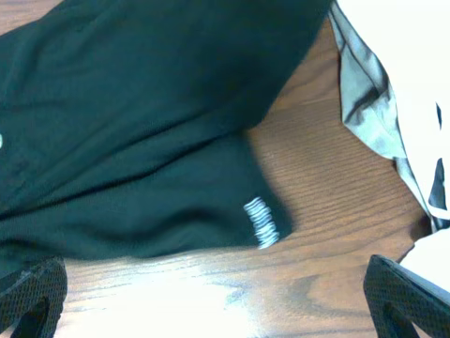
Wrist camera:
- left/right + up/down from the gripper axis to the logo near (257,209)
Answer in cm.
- You'd move 4.5 cm to the right and 10.5 cm down.
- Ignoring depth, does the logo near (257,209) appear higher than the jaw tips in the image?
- Yes.
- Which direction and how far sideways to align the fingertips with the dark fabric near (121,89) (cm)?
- About 10.9 cm to the left, I think.
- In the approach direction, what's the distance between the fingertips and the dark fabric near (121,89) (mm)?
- About 285 mm along the axis.
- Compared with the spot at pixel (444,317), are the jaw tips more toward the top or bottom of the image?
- The jaw tips are closer to the top edge than the spot at pixel (444,317).
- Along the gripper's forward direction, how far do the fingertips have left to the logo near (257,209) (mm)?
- About 205 mm.
